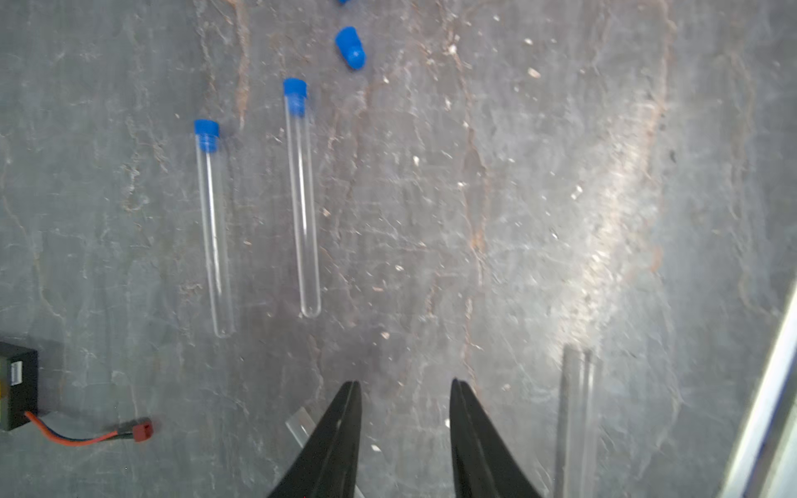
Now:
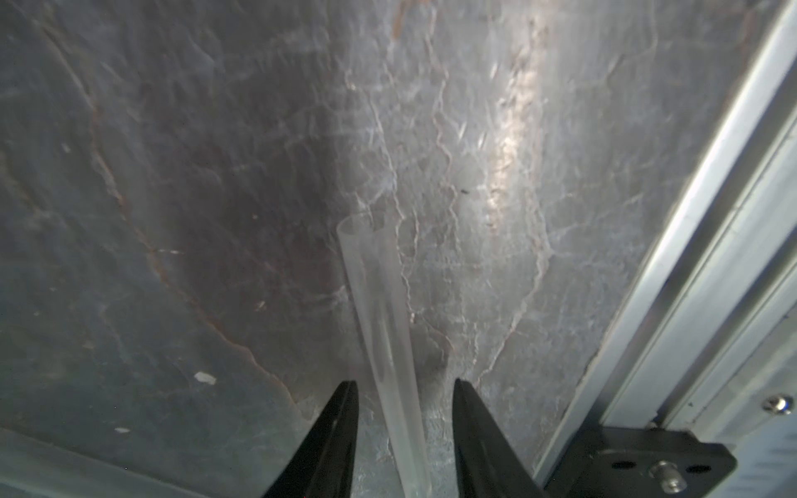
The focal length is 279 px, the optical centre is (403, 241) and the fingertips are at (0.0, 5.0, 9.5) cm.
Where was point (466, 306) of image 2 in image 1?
[627, 422]
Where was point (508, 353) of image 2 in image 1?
[654, 467]
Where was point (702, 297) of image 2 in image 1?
out of view
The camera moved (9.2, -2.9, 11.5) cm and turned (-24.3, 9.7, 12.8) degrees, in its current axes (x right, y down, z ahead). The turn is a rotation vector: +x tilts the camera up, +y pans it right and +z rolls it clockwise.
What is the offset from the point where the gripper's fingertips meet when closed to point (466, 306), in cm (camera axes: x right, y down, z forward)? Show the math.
Same point in image 1: (627, 422)
Lens distortion: small
Corrected for the turn = (627, 422) rotated by (24.3, -9.7, -12.8) degrees = (553, 238)
Parallax in x = 553 - 466 = 87 px
Pixels from centre = 553 - 403 = 150 px
Depth = (focal length × move right - pixels from centre × move ahead) / parallax = (279 × 9.2 - 150 × 11.5) / 87 = (2566.8 - 1725) / 87 = 841.8 / 87 = 9.7 cm
Right of the camera ≈ 2.2 cm
Down from the camera ≈ 2.1 cm
From the fingertips = (right, down, depth) - fingertips = (2.2, 2.1, 9.7) - (0.0, 5.0, 9.5) = (2.2, -2.9, 0.2) cm
Between the fingers? no
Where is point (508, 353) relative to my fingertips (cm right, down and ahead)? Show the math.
Same point in image 1: (654, 467)
Lens distortion: small, but non-square pixels can throw off triangulation
Depth by eye ≈ 10.5 cm
Right of the camera ≈ 4.0 cm
Down from the camera ≈ 4.0 cm
From the fingertips = (right, down, depth) - fingertips = (4.0, 4.0, 10.5) - (0.0, 5.0, 9.5) = (4.0, -1.0, 1.0) cm
Between the fingers? maybe
